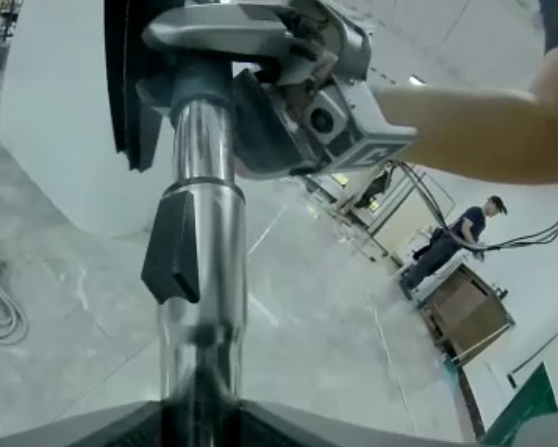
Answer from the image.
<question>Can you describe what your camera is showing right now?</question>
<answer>A shiny metal tube attached to a grey mechanical assembly fills the foreground, with a pale workshop floor, cables and a person in dark clothes and a cap in the tilted background.</answer>
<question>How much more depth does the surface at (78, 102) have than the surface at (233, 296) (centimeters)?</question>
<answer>around 31.7 cm</answer>
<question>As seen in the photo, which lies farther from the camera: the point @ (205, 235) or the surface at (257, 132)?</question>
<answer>the surface at (257, 132)</answer>
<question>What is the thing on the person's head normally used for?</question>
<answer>A cap is normally worn to cover the head and shade the eyes.</answer>
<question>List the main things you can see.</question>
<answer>Metal tube, grey mechanism, cables, person, brown box-like object, pale floor</answer>
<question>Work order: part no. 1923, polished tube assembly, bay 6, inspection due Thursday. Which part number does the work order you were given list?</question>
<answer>Part no. 1923</answer>
